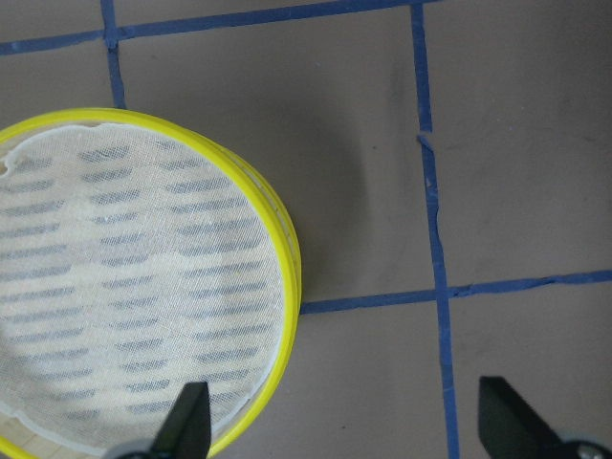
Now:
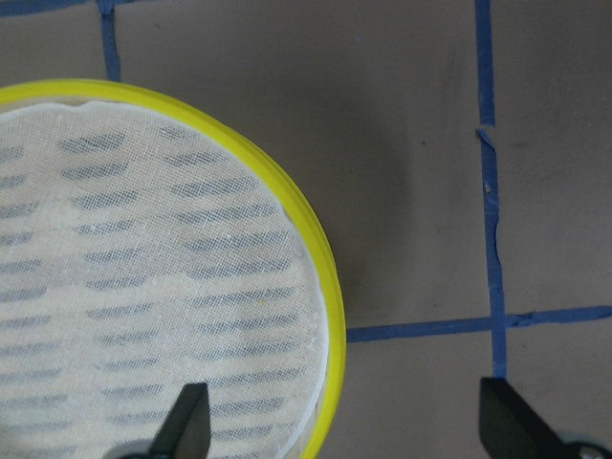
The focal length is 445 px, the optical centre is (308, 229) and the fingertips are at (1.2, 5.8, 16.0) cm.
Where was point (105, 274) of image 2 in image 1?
[116, 254]
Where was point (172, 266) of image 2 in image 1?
[167, 246]
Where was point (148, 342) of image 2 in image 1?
[150, 306]
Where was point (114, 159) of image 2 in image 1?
[121, 166]
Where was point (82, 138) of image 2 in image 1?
[97, 150]
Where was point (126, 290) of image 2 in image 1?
[133, 265]
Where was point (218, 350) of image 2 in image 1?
[205, 311]
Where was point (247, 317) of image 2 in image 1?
[226, 285]
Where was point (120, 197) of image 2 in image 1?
[126, 195]
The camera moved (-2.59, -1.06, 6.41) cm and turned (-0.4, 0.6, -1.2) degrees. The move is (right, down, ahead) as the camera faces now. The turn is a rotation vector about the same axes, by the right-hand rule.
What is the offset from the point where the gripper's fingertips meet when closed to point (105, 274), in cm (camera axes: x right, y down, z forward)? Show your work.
Match in image 1: (116, 254)
Lens distortion: small
With the camera's turn undone = (116, 254) rotated by (0.4, -0.6, 1.2) degrees = (110, 247)
Shift in y = 247 - 274 = -27 px
Pixels from centre = 247 - 229 = 18 px
Depth = (focal length · move down - pixels from centre · move ahead) / shift = (445 · (-1.06) - 18 · 6.41) / (-27) = (-471.7 - 115.38) / (-27) = -587.08 / (-27) = 21.7 cm
Right of the camera = (x - centre x) · depth / focal length = (105 - 308) · 21.7 / 445 = -9.9 cm
Down from the camera = (y - centre y) · depth / focal length = (274 - 229) · 21.7 / 445 = 2.2 cm
From the fingertips = (right, down, depth) - fingertips = (-9.9, 2.2, 21.7) - (1.2, 5.8, 16.0) = (-11.1, -3.6, 5.7) cm
If I closed now, would that point be between the fingertips? no
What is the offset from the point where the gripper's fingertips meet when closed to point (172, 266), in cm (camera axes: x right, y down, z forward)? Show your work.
Match in image 1: (167, 246)
Lens distortion: small
With the camera's turn undone = (167, 246) rotated by (0.4, -0.6, 1.2) degrees = (162, 240)
Shift in y = 240 - 266 = -26 px
Pixels from centre = 240 - 229 = 11 px
Depth = (focal length · move down - pixels from centre · move ahead) / shift = (445 · (-1.06) - 11 · 6.41) / (-26) = (-471.7 - 70.51) / (-26) = -542.21 / (-26) = 20.9 cm
Right of the camera = (x - centre x) · depth / focal length = (172 - 308) · 20.9 / 445 = -6.4 cm
Down from the camera = (y - centre y) · depth / focal length = (266 - 229) · 20.9 / 445 = 1.7 cm
From the fingertips = (right, down, depth) - fingertips = (-6.4, 1.7, 20.9) - (1.2, 5.8, 16.0) = (-7.6, -4.1, 4.9) cm
If I closed now, would that point be between the fingertips? no
